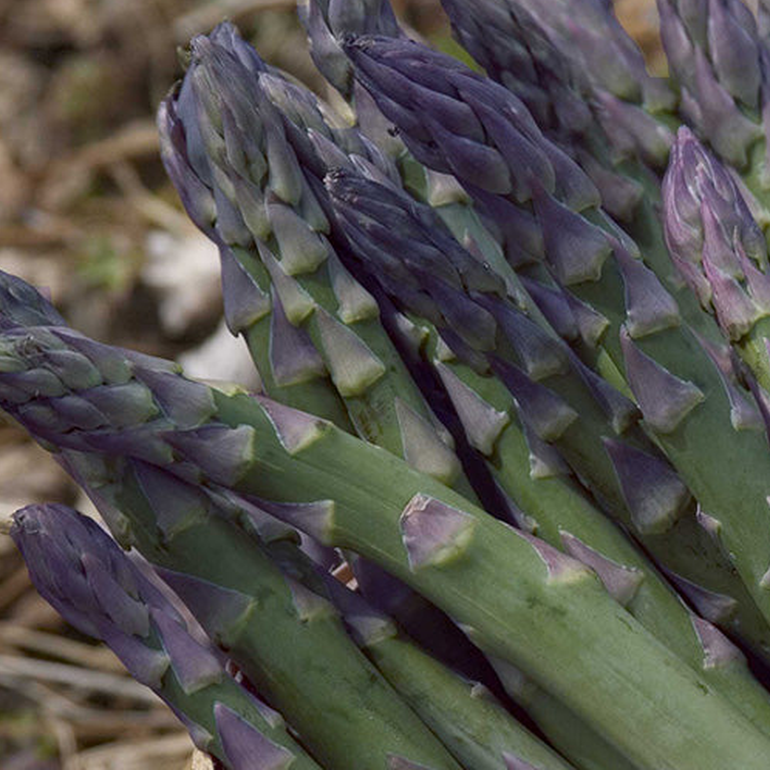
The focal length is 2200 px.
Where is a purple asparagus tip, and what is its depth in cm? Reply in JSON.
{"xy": [716, 238], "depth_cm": 29.4}
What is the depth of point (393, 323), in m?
0.318
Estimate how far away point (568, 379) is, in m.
0.304
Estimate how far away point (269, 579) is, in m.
0.300
